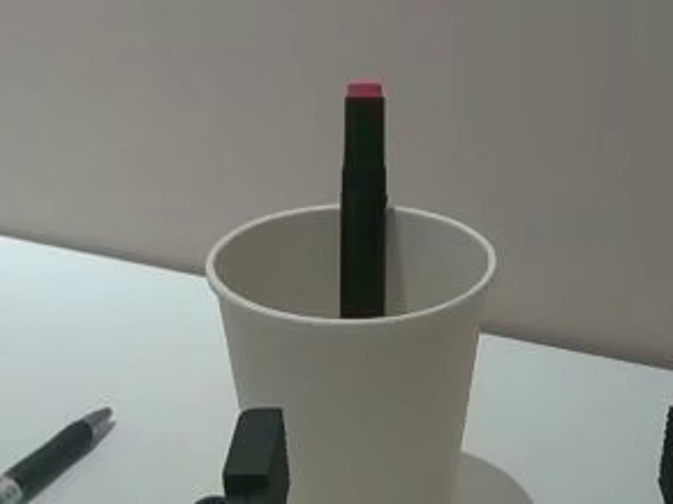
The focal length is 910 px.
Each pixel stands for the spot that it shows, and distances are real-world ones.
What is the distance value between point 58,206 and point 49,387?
170 mm

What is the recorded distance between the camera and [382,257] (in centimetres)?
30.6

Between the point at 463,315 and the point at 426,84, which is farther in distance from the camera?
the point at 426,84

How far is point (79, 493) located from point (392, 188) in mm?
203

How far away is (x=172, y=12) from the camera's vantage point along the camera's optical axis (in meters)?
0.474

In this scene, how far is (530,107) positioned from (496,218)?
0.193ft

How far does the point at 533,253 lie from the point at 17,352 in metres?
0.255

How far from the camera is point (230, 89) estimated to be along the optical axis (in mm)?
477

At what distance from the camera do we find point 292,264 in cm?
31.4

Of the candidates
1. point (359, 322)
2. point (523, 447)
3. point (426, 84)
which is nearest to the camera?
point (359, 322)

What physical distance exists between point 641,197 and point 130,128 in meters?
0.281

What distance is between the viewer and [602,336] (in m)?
0.437

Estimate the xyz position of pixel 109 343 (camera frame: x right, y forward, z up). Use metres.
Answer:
(-0.111, 0.464, -0.045)

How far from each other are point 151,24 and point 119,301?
149mm

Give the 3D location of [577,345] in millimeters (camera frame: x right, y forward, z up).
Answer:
(120, 446, -47)

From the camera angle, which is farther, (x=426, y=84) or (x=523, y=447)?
(x=426, y=84)

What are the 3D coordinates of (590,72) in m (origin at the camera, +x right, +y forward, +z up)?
(0.111, 0.389, 0.078)

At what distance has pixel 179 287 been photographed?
521 mm

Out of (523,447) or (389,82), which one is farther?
(389,82)

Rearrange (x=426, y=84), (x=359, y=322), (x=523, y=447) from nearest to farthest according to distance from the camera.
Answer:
(x=359, y=322)
(x=523, y=447)
(x=426, y=84)

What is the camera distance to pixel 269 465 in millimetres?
160

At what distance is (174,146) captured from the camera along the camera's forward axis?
0.509 meters

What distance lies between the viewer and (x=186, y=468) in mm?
367
